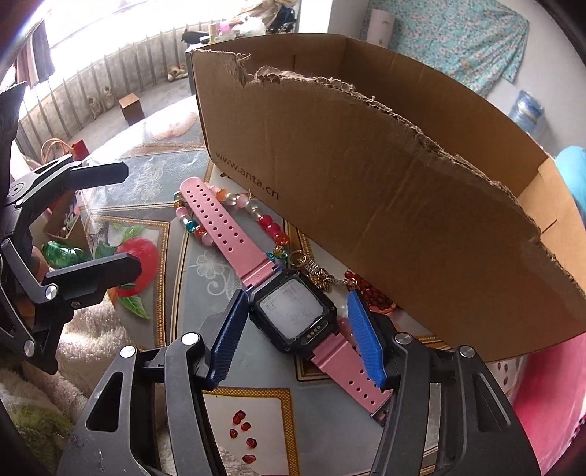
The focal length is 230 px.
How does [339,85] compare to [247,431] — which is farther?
[247,431]

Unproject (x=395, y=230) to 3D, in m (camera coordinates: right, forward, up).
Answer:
(0.046, 0.101, 0.005)

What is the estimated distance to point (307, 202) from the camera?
13.3 cm

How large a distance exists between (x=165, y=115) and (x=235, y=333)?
0.970ft

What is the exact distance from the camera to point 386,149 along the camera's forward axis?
0.244 ft

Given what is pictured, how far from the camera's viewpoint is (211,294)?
0.132m

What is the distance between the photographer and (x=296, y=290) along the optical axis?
0.125 m

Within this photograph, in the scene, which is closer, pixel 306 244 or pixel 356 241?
pixel 356 241

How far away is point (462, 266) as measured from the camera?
0.275 feet

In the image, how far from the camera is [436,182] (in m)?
0.070

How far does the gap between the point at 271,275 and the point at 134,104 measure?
5.113 feet

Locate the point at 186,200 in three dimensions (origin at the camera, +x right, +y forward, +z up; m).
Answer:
(-0.090, 0.160, 0.032)

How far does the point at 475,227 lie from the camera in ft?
0.226

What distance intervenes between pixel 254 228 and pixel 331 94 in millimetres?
110

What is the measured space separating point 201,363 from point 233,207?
0.403 ft

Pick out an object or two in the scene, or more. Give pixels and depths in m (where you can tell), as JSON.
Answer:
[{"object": "chain", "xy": [322, 275]}, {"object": "box", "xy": [366, 183], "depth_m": 0.093}]

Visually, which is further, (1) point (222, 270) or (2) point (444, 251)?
(1) point (222, 270)

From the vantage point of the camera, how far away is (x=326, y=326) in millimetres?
115
